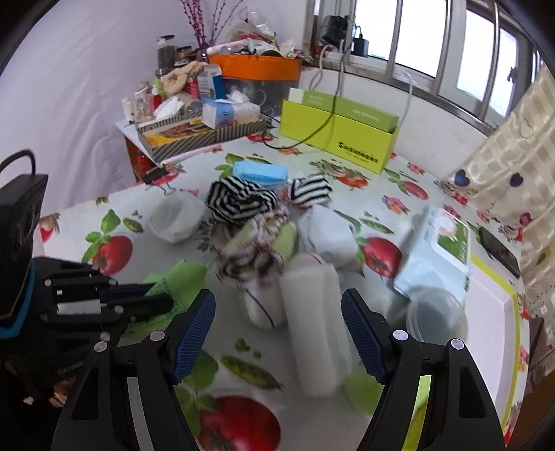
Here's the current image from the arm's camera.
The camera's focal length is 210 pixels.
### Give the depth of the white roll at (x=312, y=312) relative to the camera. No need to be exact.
approx. 14 centimetres

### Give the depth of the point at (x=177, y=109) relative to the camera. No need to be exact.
approx. 52 centimetres

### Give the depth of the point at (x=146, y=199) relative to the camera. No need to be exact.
approx. 28 centimetres

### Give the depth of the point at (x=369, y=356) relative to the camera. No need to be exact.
approx. 7 centimetres

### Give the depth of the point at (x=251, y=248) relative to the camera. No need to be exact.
approx. 15 centimetres

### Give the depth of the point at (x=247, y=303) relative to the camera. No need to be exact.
approx. 16 centimetres

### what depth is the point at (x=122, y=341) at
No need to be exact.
approx. 14 centimetres

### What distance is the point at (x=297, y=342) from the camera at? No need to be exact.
approx. 13 centimetres

